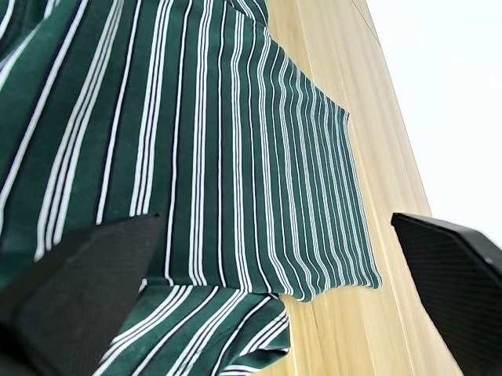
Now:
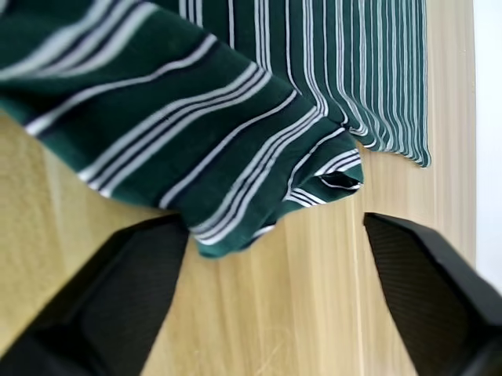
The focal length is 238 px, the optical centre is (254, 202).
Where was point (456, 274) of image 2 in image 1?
on the gripper
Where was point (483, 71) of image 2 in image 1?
[419, 182]
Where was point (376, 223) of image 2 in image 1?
on the gripper
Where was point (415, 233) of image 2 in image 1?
on the gripper
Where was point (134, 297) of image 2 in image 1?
on the gripper
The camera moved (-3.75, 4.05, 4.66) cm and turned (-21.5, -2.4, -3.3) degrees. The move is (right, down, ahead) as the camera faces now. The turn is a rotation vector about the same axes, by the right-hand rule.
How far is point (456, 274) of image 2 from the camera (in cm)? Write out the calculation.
Match in image 1: it moves with the camera, so can't triangulate
Depth by eye ≈ 5.5 cm
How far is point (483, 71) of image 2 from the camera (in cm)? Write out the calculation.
Match in image 1: (419, 182)
Lens distortion: too large to triangulate
Depth by eye ≈ 55.1 cm
